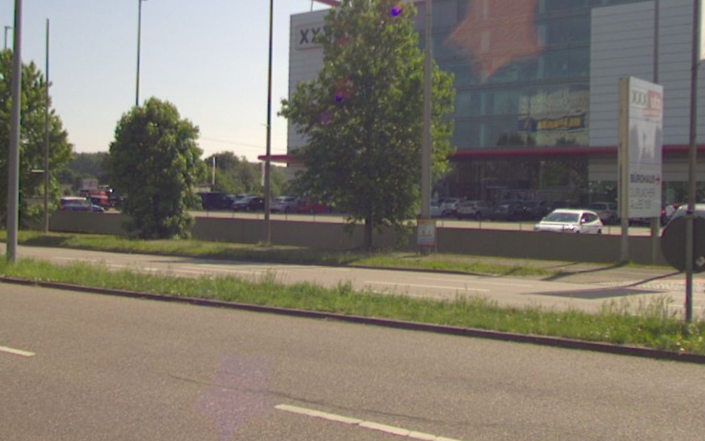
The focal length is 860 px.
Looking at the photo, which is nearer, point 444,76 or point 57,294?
point 57,294

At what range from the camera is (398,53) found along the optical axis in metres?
31.6

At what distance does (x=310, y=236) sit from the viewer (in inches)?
1665

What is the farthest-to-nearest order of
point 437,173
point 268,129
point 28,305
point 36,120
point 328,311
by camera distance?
point 36,120 → point 268,129 → point 437,173 → point 28,305 → point 328,311

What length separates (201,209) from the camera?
41.4 metres

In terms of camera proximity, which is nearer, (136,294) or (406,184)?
(136,294)

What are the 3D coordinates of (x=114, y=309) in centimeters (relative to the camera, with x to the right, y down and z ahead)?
(-318, 115, 1118)

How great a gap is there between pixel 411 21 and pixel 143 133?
14.2m

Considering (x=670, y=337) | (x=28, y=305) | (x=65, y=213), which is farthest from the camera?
(x=65, y=213)

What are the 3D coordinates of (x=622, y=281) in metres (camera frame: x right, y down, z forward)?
(6.88, 1.52, 23.06)

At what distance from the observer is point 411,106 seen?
33.1 m

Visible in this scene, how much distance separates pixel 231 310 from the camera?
35.9 ft

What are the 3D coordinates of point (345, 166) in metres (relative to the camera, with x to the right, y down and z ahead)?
(-0.32, -1.96, 31.47)

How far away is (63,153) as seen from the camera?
160 feet

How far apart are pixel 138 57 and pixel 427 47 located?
85.7ft

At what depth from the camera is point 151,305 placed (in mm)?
11570

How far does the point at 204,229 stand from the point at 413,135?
753 inches

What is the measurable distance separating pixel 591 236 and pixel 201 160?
18.2 metres

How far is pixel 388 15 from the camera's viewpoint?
32692 millimetres

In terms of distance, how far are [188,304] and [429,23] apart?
68.1ft

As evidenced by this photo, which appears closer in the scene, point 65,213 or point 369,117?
point 369,117

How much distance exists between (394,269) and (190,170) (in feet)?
60.8

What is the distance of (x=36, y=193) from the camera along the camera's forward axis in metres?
48.4
